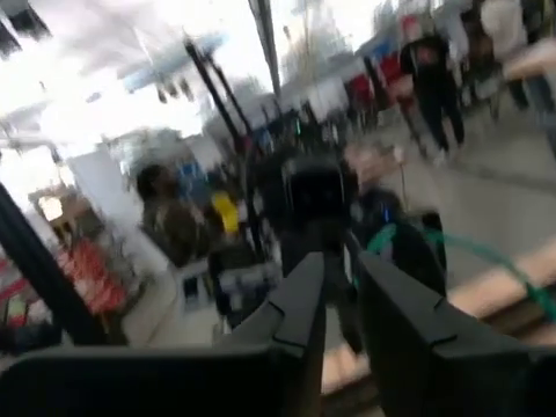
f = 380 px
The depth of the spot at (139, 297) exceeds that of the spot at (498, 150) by 0.96 m.
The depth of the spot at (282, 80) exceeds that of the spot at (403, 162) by 2.53 m.
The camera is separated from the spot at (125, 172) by 4.61 m.
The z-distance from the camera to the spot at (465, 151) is 4.33 m.
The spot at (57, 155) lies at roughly 4.39 m from the camera.
